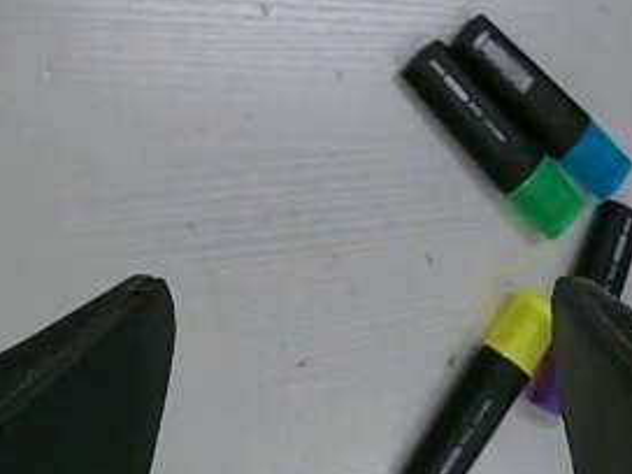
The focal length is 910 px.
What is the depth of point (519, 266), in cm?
42.3
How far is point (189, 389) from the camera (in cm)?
36.0
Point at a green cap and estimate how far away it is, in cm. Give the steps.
Position in the image: (544, 196)
Edges: (529, 220), (568, 180)
Apparent size = √((568 − 529)² + (220 − 180)²) = 56 px
True size ≈ 2.6 cm
Distance = focal length × true size ÷ apparent size = 910 × 2.6 ÷ 56 = 42.2 cm
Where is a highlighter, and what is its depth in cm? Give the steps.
Position in the image: (514, 345)
Edges: (456, 383), (505, 414)
Apparent size = √((505 − 456)² + (414 − 383)²) = 58 px
True size ≈ 2.6 cm
Distance = focal length × true size ÷ apparent size = 910 × 2.6 ÷ 58 = 40.8 cm
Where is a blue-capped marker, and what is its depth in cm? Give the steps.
Position in the image: (514, 80)
Edges: (462, 27), (620, 185)
Apparent size = √((620 − 462)² + (185 − 27)²) = 223 px
True size ≈ 10.6 cm
Distance = focal length × true size ÷ apparent size = 910 × 10.6 ÷ 223 = 43.3 cm
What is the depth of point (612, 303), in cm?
12.8
